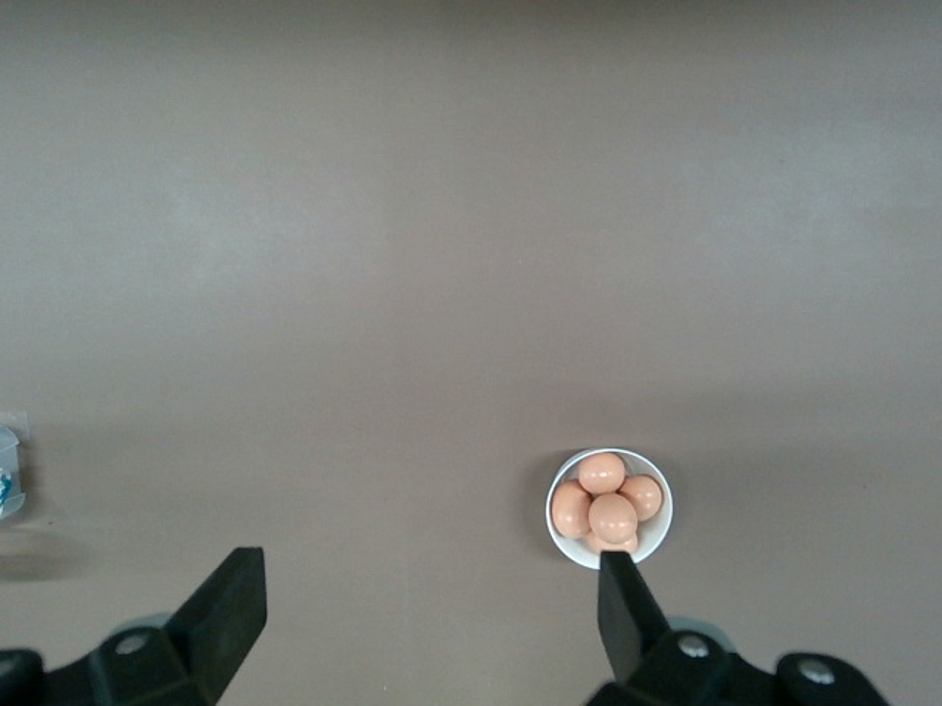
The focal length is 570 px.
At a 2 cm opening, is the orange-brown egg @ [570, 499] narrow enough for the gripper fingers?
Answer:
Nope
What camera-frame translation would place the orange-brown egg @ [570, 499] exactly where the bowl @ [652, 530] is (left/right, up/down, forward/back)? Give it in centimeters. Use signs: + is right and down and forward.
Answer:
+8.0, +3.2, +1.0
